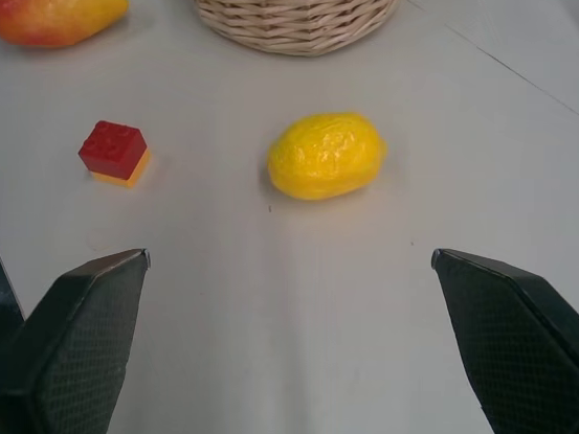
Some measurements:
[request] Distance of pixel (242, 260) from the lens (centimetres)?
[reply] 24.8 centimetres
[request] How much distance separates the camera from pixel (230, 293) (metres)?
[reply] 0.236 metres
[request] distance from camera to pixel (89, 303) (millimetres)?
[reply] 68 millimetres
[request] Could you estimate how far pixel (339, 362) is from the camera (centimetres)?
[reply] 21.5 centimetres
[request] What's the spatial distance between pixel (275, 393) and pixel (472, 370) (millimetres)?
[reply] 141 millimetres
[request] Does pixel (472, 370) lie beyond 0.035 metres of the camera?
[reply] Yes
